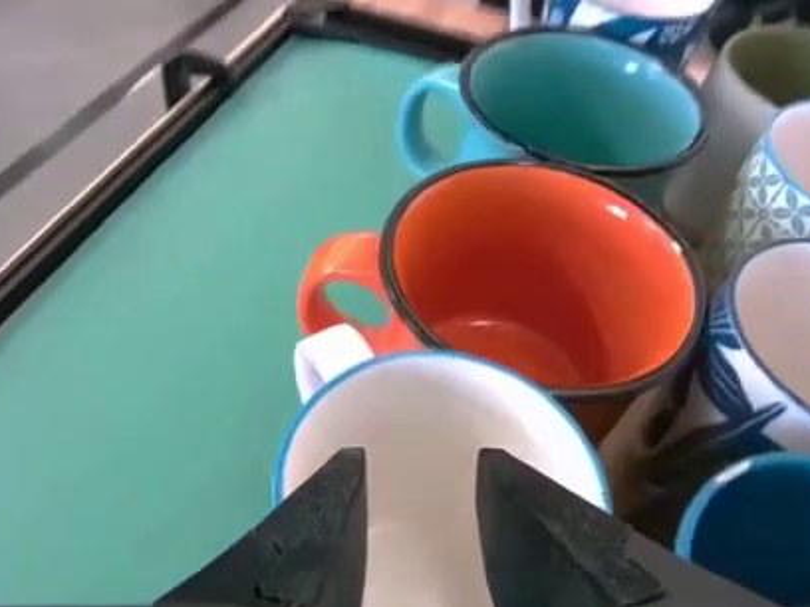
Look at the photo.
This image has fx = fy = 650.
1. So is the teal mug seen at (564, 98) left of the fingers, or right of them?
right
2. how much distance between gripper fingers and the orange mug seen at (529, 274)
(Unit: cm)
19.7 cm
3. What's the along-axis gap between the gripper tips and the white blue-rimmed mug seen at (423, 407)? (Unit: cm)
7.1 cm
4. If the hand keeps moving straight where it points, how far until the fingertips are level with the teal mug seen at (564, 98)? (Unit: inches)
10.5 in
